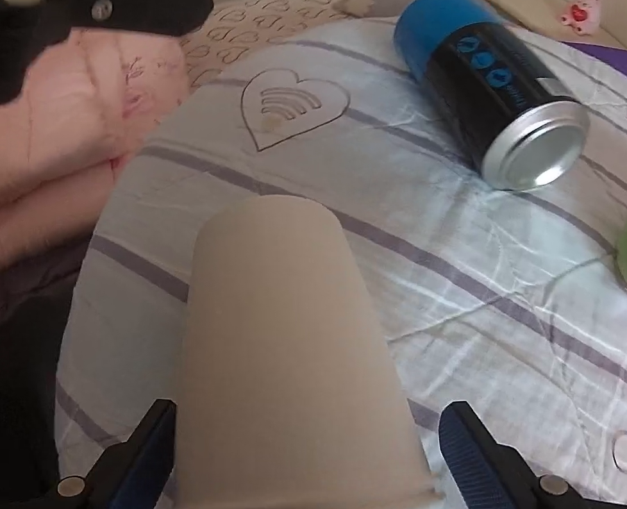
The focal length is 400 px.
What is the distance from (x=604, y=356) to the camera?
5.39 inches

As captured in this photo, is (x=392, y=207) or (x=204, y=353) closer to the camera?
(x=204, y=353)

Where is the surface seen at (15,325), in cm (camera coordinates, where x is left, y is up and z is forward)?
(27.9, -5.7, 28.9)

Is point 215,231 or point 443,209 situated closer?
point 215,231

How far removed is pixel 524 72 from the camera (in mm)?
142

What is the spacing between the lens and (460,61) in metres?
0.162

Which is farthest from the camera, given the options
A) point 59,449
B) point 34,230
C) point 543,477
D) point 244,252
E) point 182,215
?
point 34,230

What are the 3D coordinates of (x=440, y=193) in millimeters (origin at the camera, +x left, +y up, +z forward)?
(-59, 30, 178)

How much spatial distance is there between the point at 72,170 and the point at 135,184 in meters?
0.456

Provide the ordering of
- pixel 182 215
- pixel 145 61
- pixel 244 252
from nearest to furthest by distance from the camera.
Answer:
pixel 244 252 → pixel 182 215 → pixel 145 61

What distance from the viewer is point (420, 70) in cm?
19.0

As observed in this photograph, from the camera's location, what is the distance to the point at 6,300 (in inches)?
22.13

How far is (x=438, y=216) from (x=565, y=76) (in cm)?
20.6

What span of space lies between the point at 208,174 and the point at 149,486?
5.63 inches

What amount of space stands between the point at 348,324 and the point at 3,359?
0.336 metres

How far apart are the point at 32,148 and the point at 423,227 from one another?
1.985ft

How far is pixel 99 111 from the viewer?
0.544 m

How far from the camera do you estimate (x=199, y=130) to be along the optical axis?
203 millimetres

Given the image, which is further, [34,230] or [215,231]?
[34,230]

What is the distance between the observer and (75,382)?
137mm

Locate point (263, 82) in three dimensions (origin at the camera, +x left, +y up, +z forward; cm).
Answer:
(2.9, 10.4, 22.1)

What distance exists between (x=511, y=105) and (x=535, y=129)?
0.045 feet

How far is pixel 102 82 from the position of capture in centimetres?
59.0
